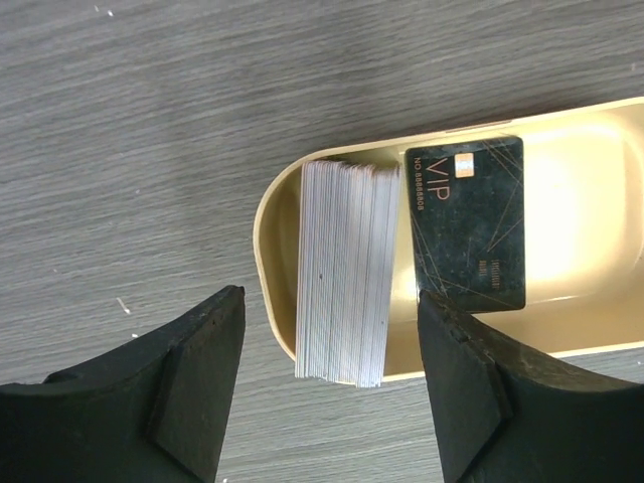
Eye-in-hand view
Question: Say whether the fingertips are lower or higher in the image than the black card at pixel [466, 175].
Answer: Lower

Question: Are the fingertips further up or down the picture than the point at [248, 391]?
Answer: Up

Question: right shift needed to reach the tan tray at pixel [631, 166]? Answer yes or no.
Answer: Yes

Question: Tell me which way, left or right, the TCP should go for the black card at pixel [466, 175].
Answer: right

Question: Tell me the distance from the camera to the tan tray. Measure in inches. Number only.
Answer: 8.0

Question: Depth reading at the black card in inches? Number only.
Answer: 8.0

